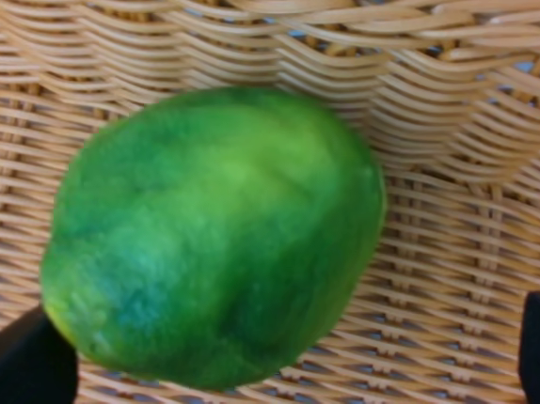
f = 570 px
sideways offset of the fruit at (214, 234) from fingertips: Left: 1.6 cm
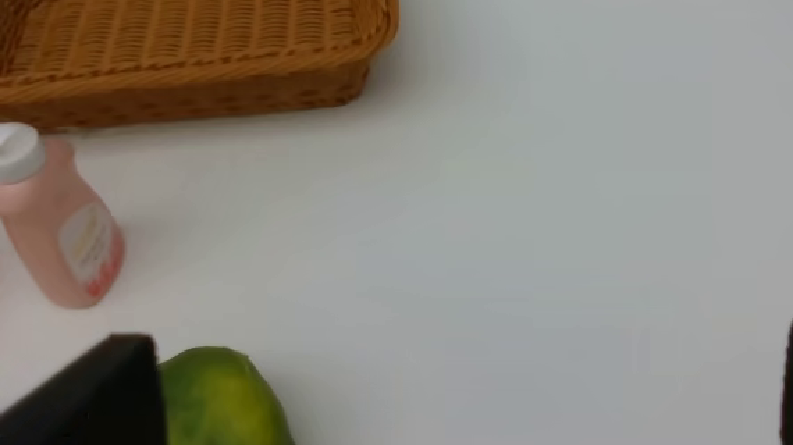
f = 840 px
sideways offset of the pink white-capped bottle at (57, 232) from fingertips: Left: 19.0 cm
